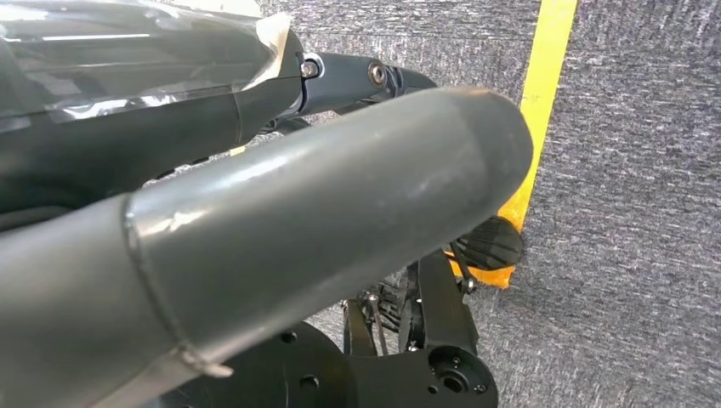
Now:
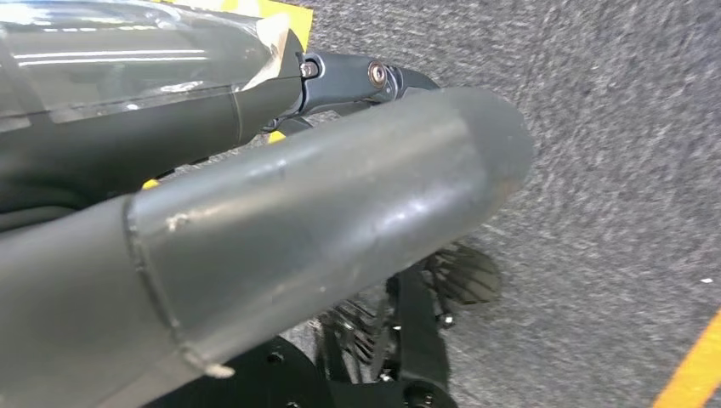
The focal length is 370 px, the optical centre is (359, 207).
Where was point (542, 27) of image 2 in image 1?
out of view
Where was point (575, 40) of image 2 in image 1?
out of view
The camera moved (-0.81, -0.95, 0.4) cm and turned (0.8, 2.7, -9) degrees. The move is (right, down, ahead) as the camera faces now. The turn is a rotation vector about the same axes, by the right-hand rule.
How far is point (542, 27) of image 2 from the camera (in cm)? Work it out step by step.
In image 1: out of view, so can't triangulate
Estimated depth ≈ 55.2 cm
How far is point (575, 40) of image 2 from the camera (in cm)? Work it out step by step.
In image 1: out of view, so can't triangulate
Estimated depth ≈ 53.9 cm
